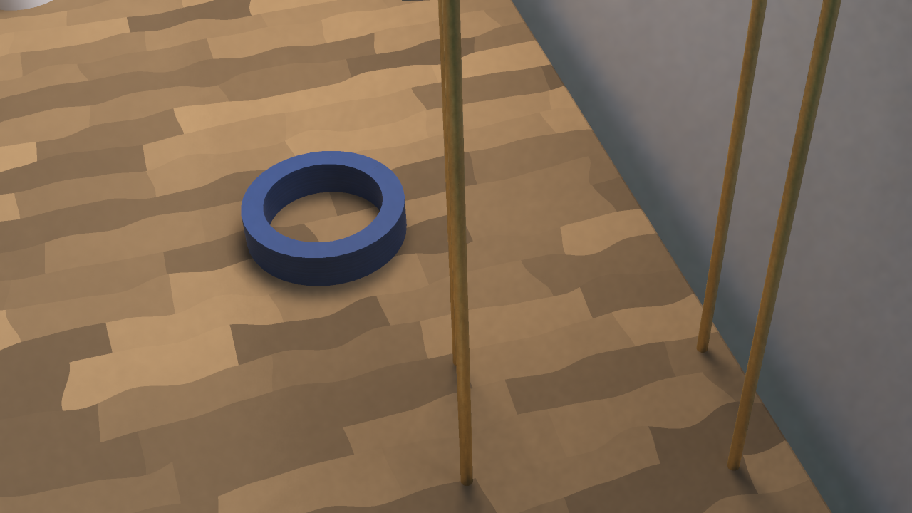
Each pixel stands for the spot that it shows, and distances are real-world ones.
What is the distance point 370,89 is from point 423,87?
0.128 ft

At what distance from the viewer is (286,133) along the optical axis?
0.87 meters

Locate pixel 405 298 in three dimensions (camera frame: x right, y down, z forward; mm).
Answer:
(-31, 25, 748)

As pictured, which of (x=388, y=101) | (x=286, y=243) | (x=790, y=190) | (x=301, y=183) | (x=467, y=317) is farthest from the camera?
(x=388, y=101)

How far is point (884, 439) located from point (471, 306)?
25.0 cm

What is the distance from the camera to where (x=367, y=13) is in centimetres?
98.3

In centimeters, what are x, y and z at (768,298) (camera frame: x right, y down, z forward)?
(14.3, 1.9, 55.9)

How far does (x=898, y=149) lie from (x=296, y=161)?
0.40 meters

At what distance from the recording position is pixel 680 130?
0.78m

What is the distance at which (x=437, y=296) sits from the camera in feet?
2.46

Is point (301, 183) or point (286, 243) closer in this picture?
point (286, 243)

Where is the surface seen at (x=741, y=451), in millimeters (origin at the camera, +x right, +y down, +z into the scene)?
(149, 101, 638)

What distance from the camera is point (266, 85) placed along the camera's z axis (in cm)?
91.4

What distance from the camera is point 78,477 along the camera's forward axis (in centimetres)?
65.6

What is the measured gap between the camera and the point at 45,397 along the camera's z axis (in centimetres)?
69.7

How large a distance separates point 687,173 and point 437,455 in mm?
255

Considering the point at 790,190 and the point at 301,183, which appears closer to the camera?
the point at 790,190

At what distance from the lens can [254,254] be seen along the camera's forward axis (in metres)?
0.77

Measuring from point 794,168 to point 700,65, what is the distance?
0.23m

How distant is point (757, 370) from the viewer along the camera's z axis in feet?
1.95

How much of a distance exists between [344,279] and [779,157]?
0.27 meters

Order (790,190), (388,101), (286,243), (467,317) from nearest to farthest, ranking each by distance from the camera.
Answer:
(790,190), (467,317), (286,243), (388,101)
